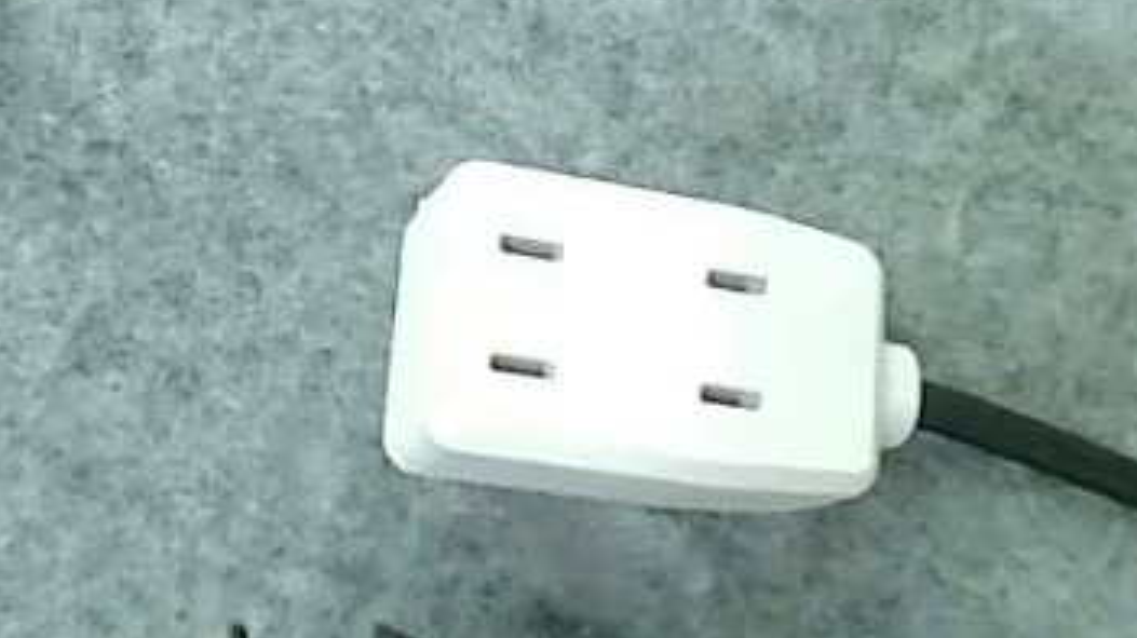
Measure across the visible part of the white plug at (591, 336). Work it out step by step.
True size ~ 5.7 cm
Edge pixels: (398, 311), (918, 380)
Apparent size = sqrt((918 - 398)**2 + (380 - 311)**2) = 525 px
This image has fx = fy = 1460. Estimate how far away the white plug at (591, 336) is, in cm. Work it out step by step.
Depth = focal length * true size / apparent size = 1460 * 5.7 / 525 = 15.9 cm
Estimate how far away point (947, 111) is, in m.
0.176
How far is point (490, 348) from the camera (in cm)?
14.1
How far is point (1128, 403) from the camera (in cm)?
16.9
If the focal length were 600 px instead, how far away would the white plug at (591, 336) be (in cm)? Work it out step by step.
Depth = focal length * true size / apparent size = 600 * 5.7 / 525 = 6.5 cm
